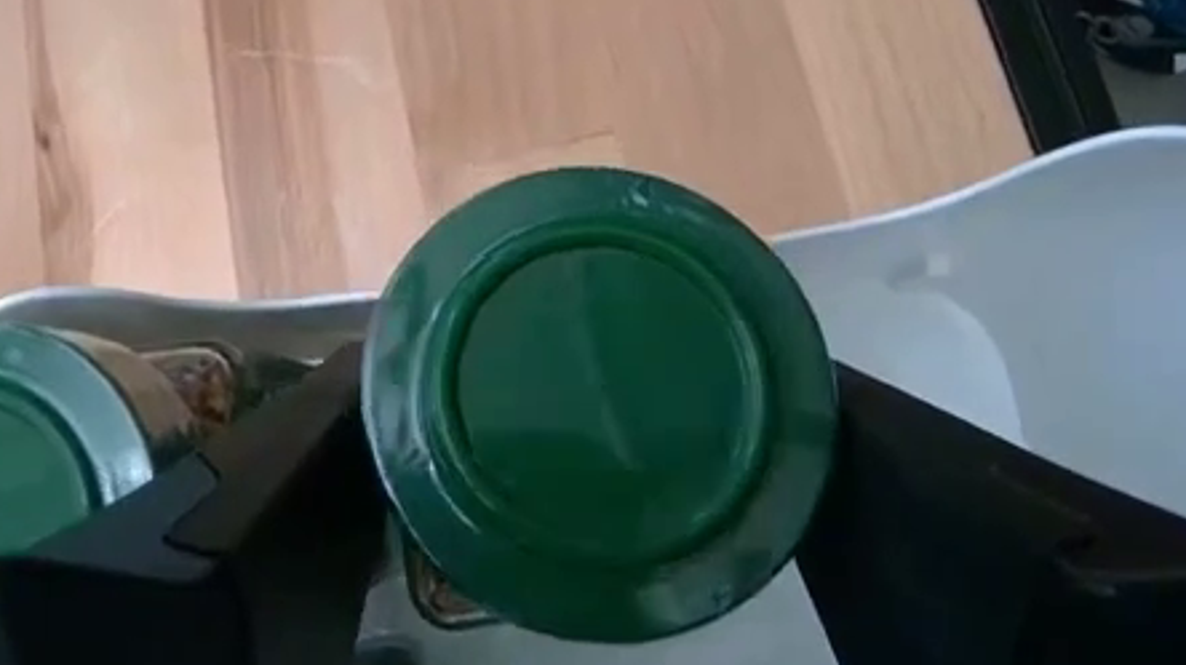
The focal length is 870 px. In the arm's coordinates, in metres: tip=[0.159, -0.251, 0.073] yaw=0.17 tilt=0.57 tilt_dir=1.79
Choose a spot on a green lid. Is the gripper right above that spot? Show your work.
Green lid: at (599, 375)
Where the gripper would land: (560, 384)
Gap right in the image ≈ 0.002 m
Gap up in the image ≈ 0.000 m
Image right, in the arm's axes = (cos(yaw), sin(yaw)) = (cos(0.17), sin(0.17)) = (0.986, 0.169)
Image up, in the arm's axes = (-sin(yaw), cos(yaw)) = (-0.169, 0.986)
Move = gap right × image right + gap up × image up = 0.002 × (0.986, 0.169) + 0.000 × (-0.169, 0.986) = (0.002, 0.000) m
Goal = tip + move = (0.159, -0.251) + (0.002, 0.000) = (0.161, -0.251) m
Distance to move = √(0.002² + 0.000²) = 0.002 m
Lined up (within 0.02 m)? 0.002 < 0.02, so yes
